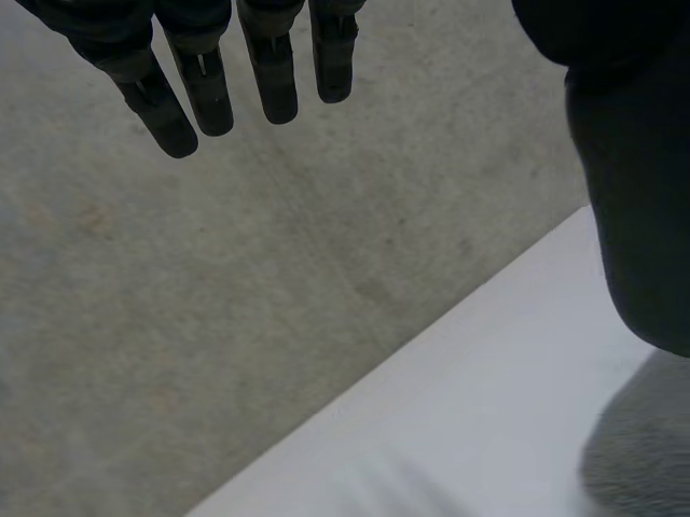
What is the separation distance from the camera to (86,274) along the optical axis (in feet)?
1.841

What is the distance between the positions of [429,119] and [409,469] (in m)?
0.550

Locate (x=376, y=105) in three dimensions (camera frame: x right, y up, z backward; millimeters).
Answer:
(50, 257, -691)

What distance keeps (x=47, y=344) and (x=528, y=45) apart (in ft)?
3.032

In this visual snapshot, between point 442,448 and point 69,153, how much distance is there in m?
0.586

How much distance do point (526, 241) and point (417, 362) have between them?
33.2 cm

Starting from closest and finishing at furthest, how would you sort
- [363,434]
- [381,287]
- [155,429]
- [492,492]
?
[492,492] < [363,434] < [155,429] < [381,287]

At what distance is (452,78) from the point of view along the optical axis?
734 millimetres

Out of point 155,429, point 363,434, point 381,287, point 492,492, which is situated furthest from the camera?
point 381,287

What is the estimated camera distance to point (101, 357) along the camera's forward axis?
561 mm

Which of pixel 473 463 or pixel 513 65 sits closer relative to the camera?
pixel 473 463

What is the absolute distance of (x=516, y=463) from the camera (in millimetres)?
326

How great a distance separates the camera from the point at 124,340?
569mm

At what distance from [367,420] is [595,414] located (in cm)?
26.5

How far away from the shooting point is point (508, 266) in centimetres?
72.5

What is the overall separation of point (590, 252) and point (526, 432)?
36.6 centimetres

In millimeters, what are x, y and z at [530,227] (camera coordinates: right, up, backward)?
(333, 62, -759)

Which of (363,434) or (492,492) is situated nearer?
(492,492)

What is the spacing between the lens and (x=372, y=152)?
0.685m

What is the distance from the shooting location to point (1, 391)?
1.733ft

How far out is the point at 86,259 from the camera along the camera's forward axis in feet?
1.844

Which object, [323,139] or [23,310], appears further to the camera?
[323,139]

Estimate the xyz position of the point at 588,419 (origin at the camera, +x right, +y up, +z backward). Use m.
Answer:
(0.188, -0.122, -0.325)
